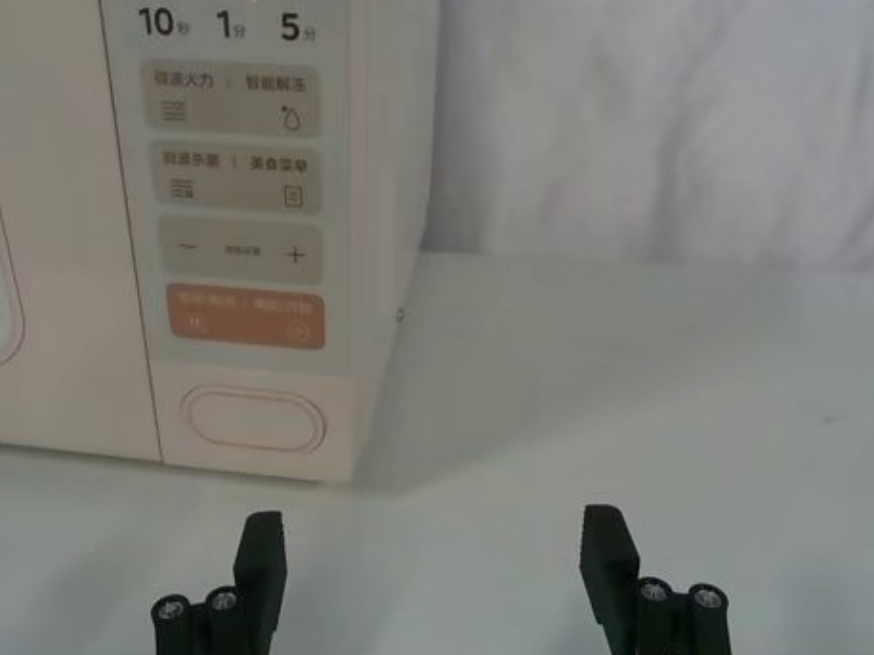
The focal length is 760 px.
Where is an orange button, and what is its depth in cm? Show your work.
Position in the image: (205, 314)
Edge pixels: (169, 309), (323, 323)
Span in the image = √((323 - 169)² + (323 - 309)²) = 155 px
Real span ≈ 5.7 cm
Depth = focal length × real span / span in the image = 760 × 5.7 / 155 = 27.9 cm
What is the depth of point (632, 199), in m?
0.60
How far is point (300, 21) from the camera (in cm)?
22.5
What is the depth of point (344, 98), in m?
0.23
